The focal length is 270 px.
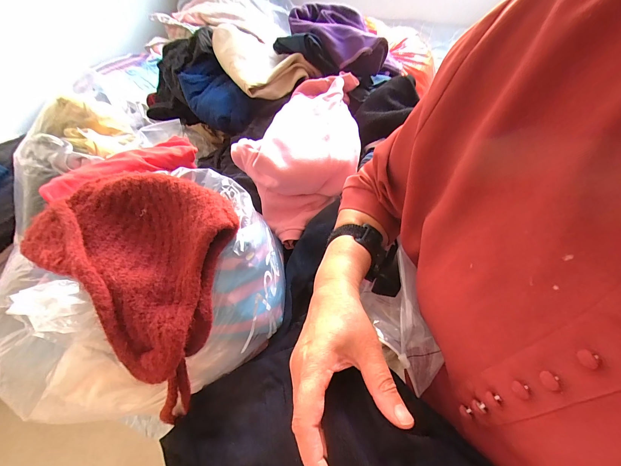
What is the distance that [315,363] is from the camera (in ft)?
0.705

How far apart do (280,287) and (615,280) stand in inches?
15.52

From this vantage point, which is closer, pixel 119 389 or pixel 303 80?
pixel 119 389

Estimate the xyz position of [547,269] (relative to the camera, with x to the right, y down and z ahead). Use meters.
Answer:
(0.161, 0.025, 0.183)

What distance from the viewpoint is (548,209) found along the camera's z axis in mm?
178

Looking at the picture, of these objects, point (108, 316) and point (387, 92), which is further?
point (387, 92)

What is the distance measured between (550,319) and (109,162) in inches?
23.53

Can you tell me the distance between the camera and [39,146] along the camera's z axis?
1.700 ft

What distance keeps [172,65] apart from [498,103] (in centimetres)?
77.6

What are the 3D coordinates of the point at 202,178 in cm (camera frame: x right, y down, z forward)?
(-17.9, -8.9, 44.7)

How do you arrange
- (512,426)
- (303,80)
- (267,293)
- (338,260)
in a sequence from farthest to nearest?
(303,80), (267,293), (338,260), (512,426)

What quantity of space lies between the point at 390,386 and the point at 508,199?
0.167 metres

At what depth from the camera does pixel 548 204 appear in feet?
0.583

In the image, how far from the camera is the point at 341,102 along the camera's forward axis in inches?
22.50

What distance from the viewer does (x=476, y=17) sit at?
1.259 m

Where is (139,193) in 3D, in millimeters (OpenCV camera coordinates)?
(-233, -54, 368)

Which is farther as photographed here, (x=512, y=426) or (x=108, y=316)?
(x=108, y=316)

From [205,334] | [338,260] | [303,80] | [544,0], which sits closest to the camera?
[544,0]

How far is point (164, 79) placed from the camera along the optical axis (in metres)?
0.730

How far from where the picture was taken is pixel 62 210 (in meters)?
0.349

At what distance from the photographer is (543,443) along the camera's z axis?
0.174 metres

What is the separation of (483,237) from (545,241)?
3.9 cm

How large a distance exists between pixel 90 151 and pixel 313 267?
500 mm
